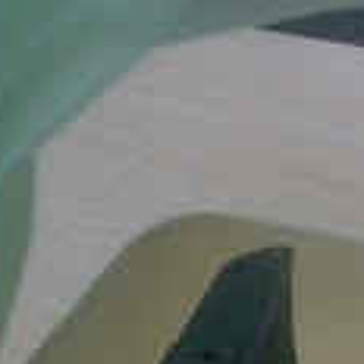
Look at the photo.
the point at x=155, y=293 z distance from camera (centimeters): 25
straight-line distance the point at x=230, y=315 to the point at x=324, y=212 (centimeters): 36
camera depth of the point at x=199, y=224 (centimeters): 24
